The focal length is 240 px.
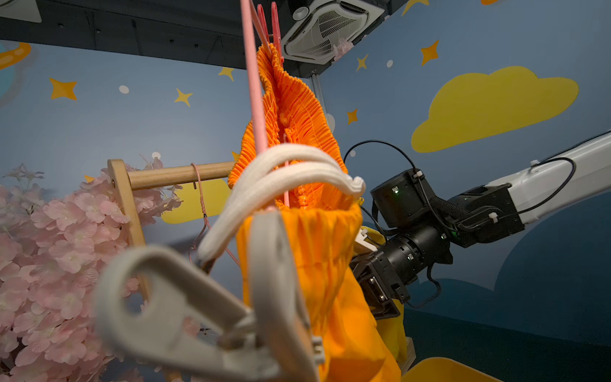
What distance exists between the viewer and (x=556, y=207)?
0.329m

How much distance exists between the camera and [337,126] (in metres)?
1.008

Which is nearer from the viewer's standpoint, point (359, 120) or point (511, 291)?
point (511, 291)

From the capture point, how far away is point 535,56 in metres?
0.625

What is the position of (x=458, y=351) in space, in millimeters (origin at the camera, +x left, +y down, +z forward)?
(-393, 390, 641)

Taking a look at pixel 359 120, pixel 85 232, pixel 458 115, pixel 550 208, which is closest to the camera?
pixel 85 232

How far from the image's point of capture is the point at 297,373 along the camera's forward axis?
0.067 m

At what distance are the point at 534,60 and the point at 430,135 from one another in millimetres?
248

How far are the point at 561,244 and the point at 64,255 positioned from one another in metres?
0.974

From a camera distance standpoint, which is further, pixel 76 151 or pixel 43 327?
pixel 76 151

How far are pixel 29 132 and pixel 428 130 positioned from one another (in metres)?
1.002

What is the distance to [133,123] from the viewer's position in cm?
60.0

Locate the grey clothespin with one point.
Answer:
(204, 314)

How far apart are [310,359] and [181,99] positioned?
0.768 meters

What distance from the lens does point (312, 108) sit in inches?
6.65

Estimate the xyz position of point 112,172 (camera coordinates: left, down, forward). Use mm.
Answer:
(279, -25, 333)

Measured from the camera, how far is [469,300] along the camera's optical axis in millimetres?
790

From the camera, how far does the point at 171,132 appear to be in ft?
2.152
